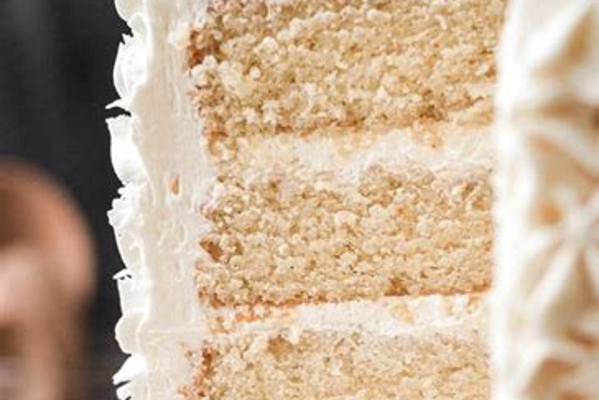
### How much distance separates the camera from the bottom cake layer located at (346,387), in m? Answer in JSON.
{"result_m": 0.541}

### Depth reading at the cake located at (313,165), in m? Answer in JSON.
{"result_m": 0.531}

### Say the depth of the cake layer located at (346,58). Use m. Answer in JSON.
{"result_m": 0.521}

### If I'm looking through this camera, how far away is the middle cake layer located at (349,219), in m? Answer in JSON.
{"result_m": 0.533}

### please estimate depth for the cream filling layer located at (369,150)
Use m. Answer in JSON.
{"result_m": 0.529}

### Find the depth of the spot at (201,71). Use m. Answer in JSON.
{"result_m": 0.521}

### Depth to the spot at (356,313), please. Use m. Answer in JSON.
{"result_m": 0.537}

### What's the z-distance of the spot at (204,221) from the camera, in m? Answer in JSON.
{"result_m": 0.530}

